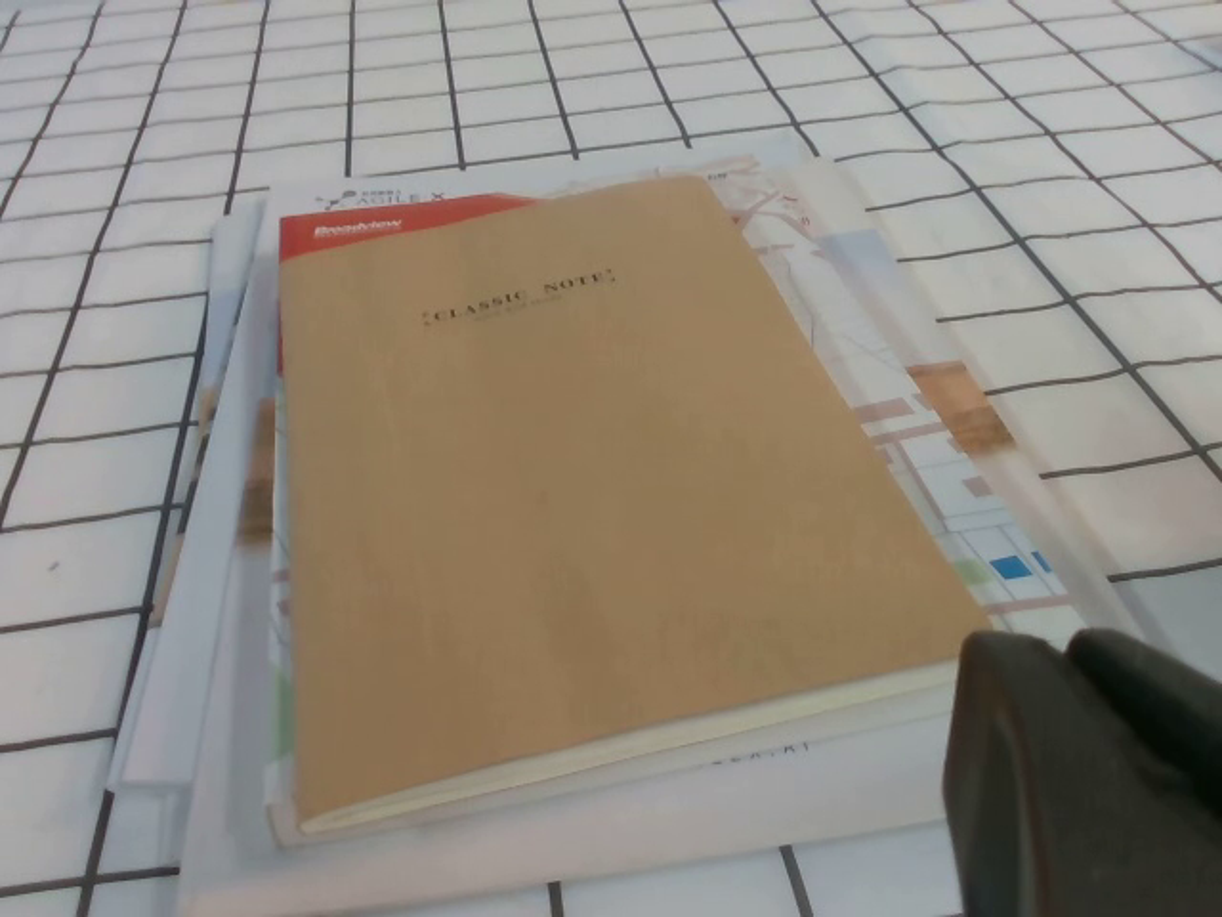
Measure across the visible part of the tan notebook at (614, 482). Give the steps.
Real span ~ 13.9 cm
Edges: (293, 549), (861, 432)
Span in the image = sqrt((861 - 293)**2 + (549 - 432)**2) = 580 px
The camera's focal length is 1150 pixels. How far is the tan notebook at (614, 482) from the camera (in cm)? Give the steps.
Distance = focal length * real span / span in the image = 1150 * 13.9 / 580 = 27.6 cm
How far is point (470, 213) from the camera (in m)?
0.393
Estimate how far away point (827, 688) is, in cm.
22.7
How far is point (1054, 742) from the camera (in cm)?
8.8
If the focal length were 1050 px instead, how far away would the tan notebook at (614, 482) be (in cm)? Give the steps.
Distance = focal length * real span / span in the image = 1050 * 13.9 / 580 = 25.2 cm
